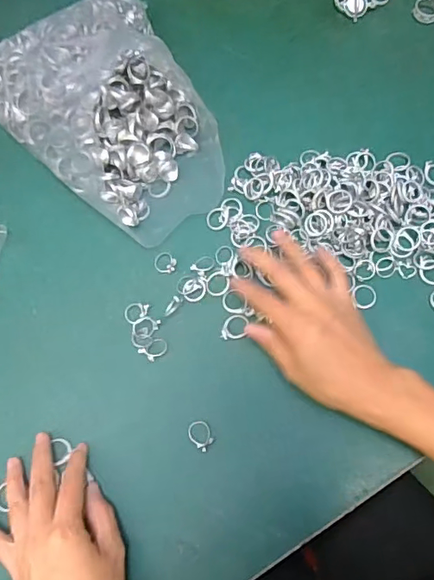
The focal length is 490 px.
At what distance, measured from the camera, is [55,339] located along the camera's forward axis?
0.455m

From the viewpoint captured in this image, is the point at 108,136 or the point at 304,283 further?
the point at 108,136

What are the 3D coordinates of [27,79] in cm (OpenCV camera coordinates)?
(-16.3, -18.4, 46.7)

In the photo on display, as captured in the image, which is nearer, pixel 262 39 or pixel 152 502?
pixel 152 502

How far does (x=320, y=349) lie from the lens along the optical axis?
1.138 feet

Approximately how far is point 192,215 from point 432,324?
0.239 metres

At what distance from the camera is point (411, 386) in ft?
1.098

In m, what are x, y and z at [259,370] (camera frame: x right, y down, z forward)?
(0.037, 0.068, 0.408)

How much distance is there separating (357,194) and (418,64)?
187mm

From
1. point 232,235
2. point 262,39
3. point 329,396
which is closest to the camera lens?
point 329,396

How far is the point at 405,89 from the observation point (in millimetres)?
503

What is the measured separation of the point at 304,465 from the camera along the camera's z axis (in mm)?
381

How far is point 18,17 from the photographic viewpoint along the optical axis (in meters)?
0.598

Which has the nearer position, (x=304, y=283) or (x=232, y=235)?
(x=304, y=283)

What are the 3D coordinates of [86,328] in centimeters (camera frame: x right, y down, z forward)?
(-11.2, 3.5, 45.2)

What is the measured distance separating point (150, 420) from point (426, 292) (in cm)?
25.9

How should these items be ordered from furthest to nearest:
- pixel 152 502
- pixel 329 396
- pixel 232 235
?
pixel 232 235, pixel 152 502, pixel 329 396

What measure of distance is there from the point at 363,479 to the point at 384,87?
1.283 feet

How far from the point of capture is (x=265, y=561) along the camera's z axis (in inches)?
14.36

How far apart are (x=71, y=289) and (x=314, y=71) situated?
1.091 ft

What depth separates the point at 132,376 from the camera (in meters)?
0.429

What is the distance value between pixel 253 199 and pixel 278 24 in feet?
0.708

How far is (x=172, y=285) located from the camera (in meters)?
0.450
